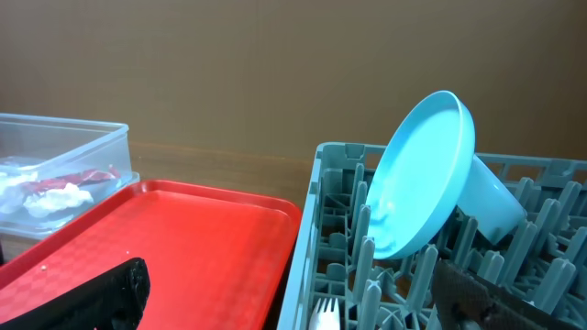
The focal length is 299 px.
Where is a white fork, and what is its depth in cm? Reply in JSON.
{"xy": [323, 316], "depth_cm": 24.5}
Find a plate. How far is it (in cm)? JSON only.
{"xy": [422, 175], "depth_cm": 31.7}
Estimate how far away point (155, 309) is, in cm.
29.5
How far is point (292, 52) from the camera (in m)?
0.562
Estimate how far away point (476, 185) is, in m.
0.314
